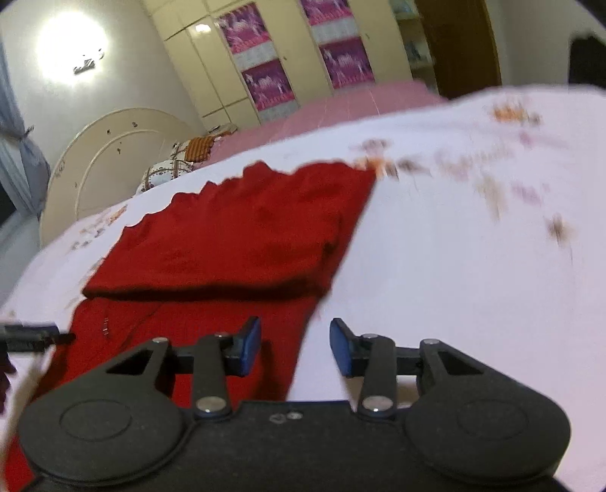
So how much further back is pixel 155,232 than pixel 432,151, then?
10.7 cm
Is pixel 318,41 nearer to the point the photo was taken from than pixel 439,101? True or false?
false
Give me the depth of pixel 295,282.
19.5 cm
Out of pixel 215,99 and pixel 455,172, which is closer in?
pixel 455,172
If you measured straight from pixel 455,172 to pixel 439,101 with a ruler, what would you get?
123.1 cm
